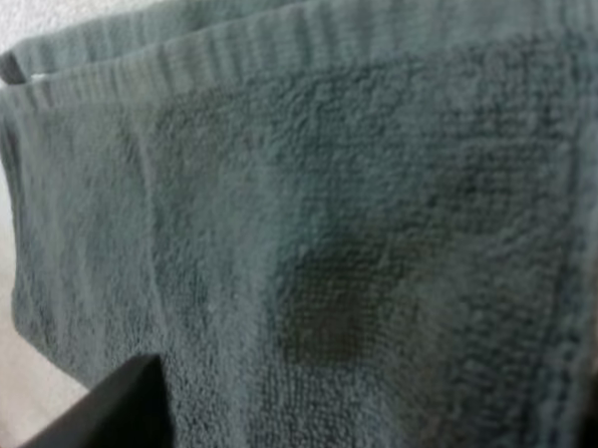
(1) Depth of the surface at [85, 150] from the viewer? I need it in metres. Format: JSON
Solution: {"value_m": 0.213}
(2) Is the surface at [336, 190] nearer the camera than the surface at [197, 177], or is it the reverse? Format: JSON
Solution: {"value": "surface at [336, 190]"}
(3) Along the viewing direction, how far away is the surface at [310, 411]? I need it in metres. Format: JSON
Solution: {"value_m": 0.144}
